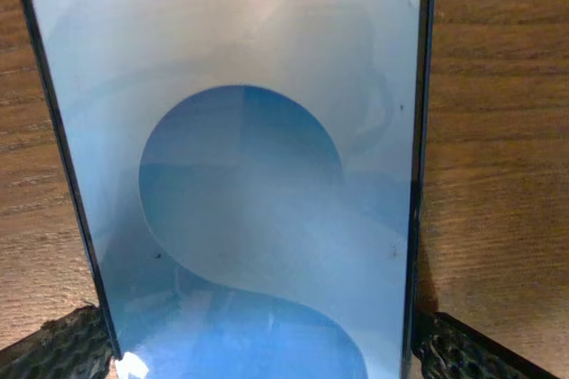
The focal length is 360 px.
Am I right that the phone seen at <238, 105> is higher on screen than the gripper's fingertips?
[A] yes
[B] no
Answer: [A]
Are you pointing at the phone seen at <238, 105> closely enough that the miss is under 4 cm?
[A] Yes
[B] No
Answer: [B]
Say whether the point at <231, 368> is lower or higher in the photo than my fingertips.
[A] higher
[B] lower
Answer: [B]
